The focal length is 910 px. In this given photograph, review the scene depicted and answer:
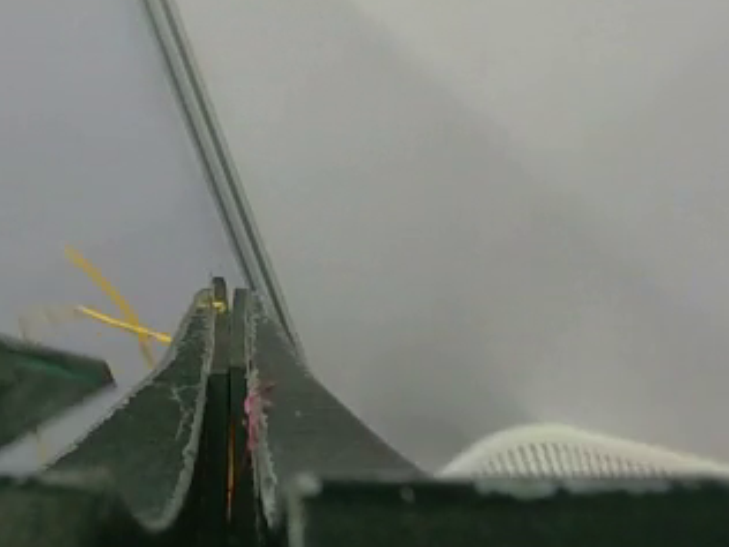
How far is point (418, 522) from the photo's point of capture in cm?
3.4

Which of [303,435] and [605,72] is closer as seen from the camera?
[303,435]

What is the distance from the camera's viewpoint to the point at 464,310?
0.978m

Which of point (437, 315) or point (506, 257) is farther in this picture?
point (437, 315)

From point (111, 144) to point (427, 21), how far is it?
39.8 cm

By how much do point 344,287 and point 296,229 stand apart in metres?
0.090

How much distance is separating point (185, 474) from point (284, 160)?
98.5 centimetres

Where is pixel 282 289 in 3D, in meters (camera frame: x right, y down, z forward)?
(-0.106, 0.020, 1.158)

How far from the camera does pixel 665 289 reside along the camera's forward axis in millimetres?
818

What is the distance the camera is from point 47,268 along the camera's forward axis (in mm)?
948

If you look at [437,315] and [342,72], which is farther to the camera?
[437,315]

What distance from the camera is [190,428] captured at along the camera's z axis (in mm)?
89

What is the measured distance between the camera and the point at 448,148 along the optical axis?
88.9 centimetres

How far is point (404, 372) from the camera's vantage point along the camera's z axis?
1086mm

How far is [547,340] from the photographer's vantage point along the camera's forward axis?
0.926 meters

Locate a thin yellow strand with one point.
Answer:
(100, 317)

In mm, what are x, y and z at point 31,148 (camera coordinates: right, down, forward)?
(-360, -134, 934)

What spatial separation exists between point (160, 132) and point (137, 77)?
0.234 feet
